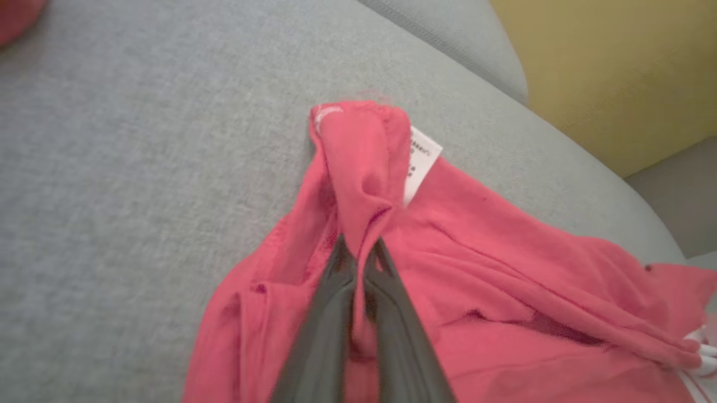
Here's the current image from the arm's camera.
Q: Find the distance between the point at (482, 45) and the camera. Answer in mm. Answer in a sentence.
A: The camera's distance to the point at (482, 45) comes out to 476 millimeters.
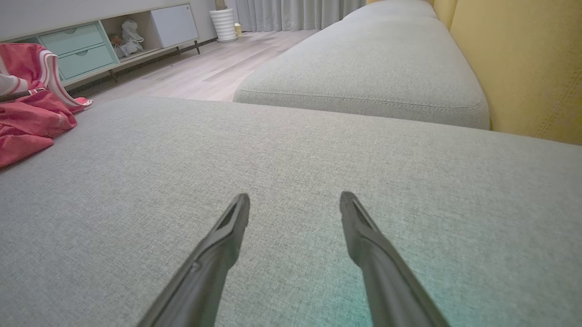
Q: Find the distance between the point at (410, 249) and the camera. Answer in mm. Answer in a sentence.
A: The camera's distance to the point at (410, 249) comes out to 131 millimeters.
